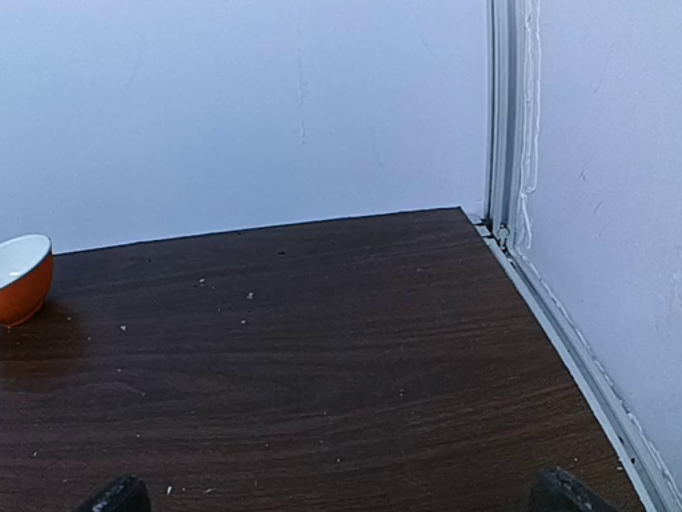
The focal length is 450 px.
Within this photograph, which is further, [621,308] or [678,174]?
[621,308]

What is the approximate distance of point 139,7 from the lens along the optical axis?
364mm

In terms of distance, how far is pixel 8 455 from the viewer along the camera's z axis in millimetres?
224

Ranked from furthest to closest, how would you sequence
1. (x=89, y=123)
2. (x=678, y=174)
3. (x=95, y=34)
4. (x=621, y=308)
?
(x=89, y=123), (x=95, y=34), (x=621, y=308), (x=678, y=174)

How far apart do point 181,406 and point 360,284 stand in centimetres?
17.5

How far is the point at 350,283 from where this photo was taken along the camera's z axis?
1.233 feet

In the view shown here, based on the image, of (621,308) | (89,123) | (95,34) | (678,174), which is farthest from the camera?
(89,123)

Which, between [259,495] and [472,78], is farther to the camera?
[472,78]

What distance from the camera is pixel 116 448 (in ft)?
0.77

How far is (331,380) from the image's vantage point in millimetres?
281

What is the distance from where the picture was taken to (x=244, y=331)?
0.33 meters

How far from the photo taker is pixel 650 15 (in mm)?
194

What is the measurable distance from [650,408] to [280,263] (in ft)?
1.07

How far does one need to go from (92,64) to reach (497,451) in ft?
1.58

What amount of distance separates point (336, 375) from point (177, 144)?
0.30 meters

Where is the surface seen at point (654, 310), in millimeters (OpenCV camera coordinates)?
(193, 32, 232)

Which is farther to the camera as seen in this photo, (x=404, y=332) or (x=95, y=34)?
(x=95, y=34)

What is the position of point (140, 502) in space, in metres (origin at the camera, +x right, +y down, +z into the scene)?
(-0.047, 0.057, 0.088)

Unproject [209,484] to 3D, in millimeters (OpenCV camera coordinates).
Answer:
(-70, 123, 216)

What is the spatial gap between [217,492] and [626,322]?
0.898 ft

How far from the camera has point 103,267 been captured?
1.448 ft

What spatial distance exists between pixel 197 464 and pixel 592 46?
14.79 inches

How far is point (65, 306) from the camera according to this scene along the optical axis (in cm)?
37.9
